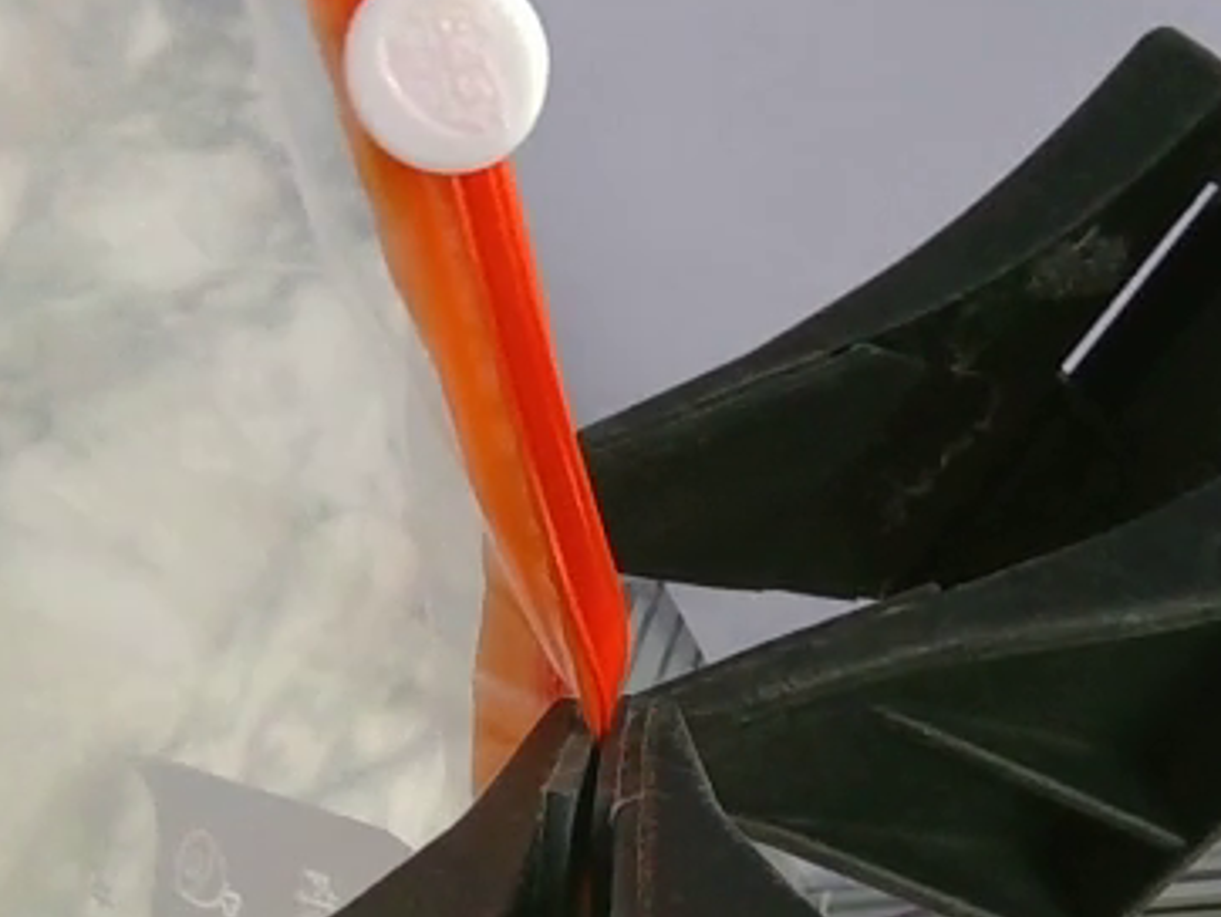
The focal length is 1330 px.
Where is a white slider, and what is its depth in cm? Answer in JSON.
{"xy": [446, 65], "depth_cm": 10.2}
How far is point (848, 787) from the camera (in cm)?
16.7
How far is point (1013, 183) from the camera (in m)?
0.194
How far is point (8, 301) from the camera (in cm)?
43.8
